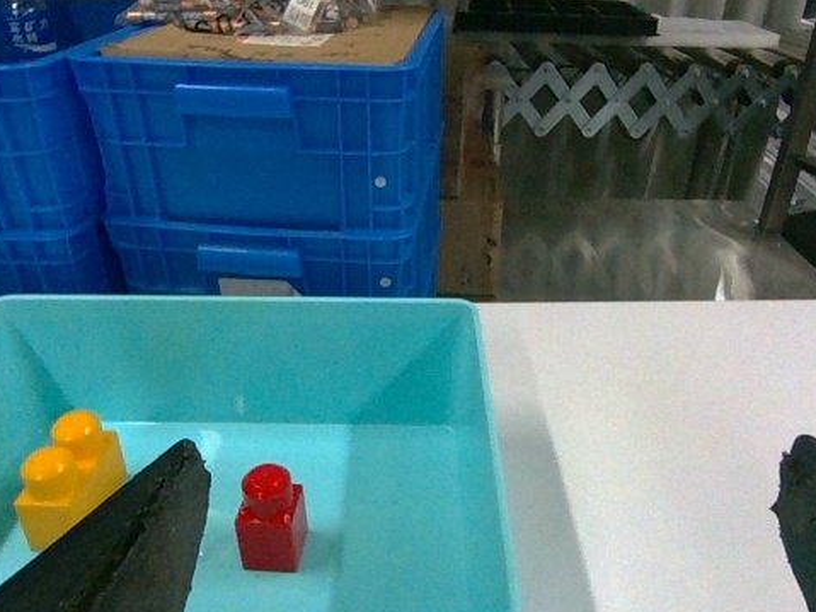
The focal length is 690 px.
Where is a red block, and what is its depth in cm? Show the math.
Pixel: (271, 519)
Opposite edges: (271, 464), (271, 570)
Size in pixels = 570 − 464 = 106 px
Real size ≈ 6.0 cm
Distance from the camera = focal length × real size ÷ size in pixels = 690 × 6.0 ÷ 106 = 39.1 cm
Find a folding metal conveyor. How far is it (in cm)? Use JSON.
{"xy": [632, 94], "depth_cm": 150.3}
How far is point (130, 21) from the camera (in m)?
0.77
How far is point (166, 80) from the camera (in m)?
0.60
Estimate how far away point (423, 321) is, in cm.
44.7
